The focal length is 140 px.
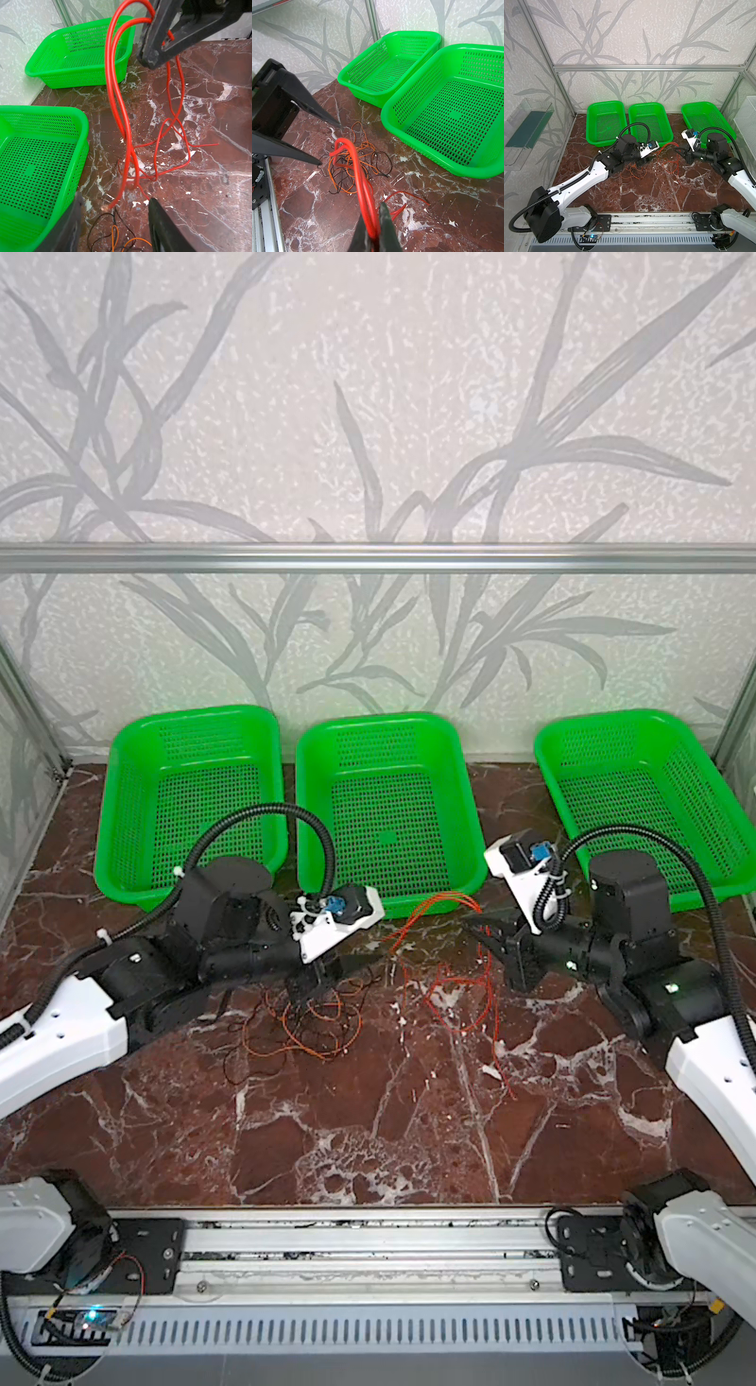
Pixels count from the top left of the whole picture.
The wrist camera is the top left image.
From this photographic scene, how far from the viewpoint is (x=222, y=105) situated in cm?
36.7

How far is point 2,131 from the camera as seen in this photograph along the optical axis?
0.418 metres

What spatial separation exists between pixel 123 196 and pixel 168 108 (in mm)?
238

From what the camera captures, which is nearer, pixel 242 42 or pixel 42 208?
pixel 42 208

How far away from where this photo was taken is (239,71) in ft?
1.347

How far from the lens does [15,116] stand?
377 millimetres

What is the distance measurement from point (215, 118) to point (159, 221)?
0.346m

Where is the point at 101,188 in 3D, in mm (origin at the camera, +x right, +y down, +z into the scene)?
(-56, 130, 315)

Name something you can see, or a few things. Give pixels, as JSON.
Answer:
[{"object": "red cable", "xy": [110, 87]}]

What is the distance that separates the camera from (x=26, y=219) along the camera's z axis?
0.979ft

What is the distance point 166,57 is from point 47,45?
1.988 ft

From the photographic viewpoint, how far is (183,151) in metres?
0.326

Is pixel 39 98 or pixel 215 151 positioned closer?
pixel 215 151

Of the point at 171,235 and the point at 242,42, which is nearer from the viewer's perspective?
the point at 171,235

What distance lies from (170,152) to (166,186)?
0.228 ft

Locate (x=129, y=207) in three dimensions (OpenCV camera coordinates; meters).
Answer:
(0.006, 0.154, 0.287)

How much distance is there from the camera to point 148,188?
30.0cm

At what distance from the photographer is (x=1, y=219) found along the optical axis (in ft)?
0.937
